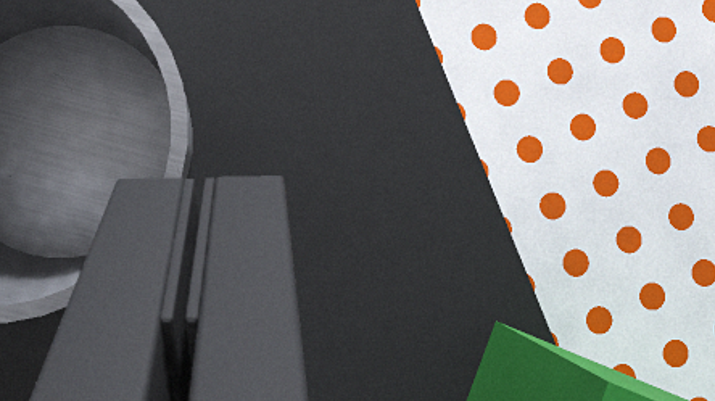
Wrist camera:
> How far from the tips of my gripper is the spot at pixel (681, 90)? Give it in millimetres. A rough figure will do.
196
> how far is the spot at pixel (670, 20) off the gripper centerline, left or right? Give it in millimetres. A rough figure will do. Use signs: + is right.
124
